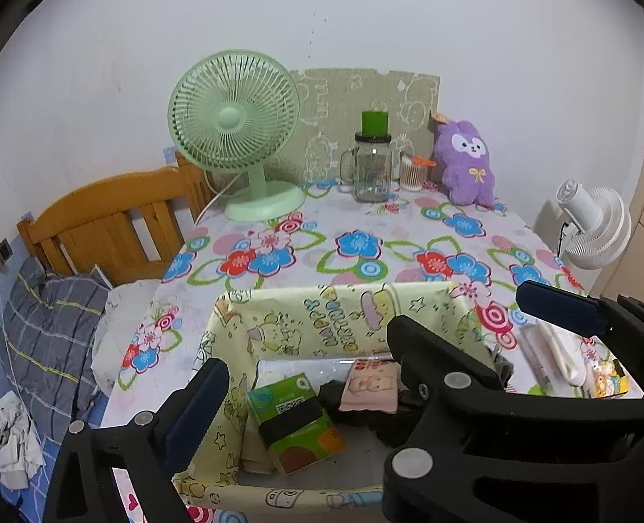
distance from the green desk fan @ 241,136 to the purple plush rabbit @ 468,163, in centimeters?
46.4 centimeters
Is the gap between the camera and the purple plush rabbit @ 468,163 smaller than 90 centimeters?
Yes
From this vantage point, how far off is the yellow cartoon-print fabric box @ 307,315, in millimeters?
219 millimeters
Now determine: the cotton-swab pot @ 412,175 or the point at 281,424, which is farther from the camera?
The cotton-swab pot @ 412,175
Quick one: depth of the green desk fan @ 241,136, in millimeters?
387 millimeters
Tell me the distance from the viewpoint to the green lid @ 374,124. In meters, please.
0.472 meters
